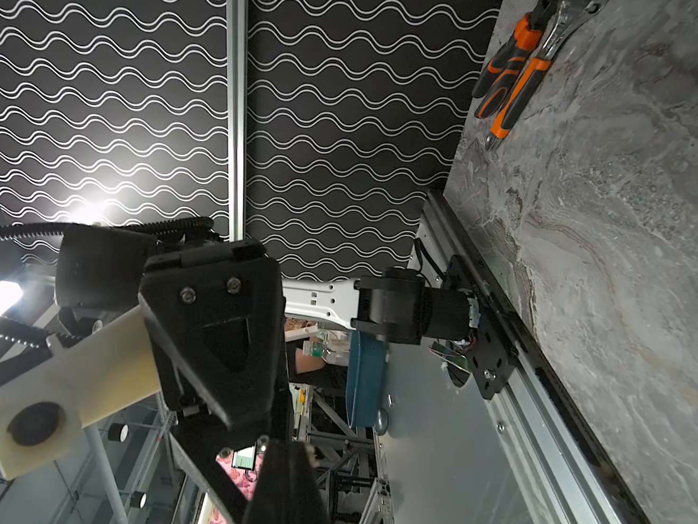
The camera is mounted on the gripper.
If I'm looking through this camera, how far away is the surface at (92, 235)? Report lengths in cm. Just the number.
20.9
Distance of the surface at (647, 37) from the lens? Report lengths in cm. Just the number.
30.6
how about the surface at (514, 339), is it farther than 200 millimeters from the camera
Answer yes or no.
yes
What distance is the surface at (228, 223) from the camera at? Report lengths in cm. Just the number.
75.2
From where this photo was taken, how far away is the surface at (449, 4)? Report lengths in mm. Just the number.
591
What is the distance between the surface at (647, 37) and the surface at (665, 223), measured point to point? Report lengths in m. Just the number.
0.135
